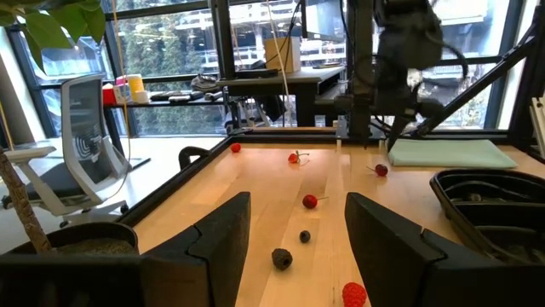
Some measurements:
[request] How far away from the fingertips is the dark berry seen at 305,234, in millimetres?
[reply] 302 millimetres
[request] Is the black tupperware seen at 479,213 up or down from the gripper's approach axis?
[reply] down
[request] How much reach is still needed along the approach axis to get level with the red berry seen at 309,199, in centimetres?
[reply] 33.1 centimetres
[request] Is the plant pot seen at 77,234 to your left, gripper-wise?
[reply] yes
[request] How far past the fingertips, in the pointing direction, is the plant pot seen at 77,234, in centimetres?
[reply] 13.5 centimetres
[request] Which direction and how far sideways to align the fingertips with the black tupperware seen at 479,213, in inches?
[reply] right by 10.7 inches
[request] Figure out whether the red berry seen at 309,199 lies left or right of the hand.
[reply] right
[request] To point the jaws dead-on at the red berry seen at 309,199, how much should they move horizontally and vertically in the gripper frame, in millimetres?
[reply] right by 49 millimetres and down by 180 millimetres
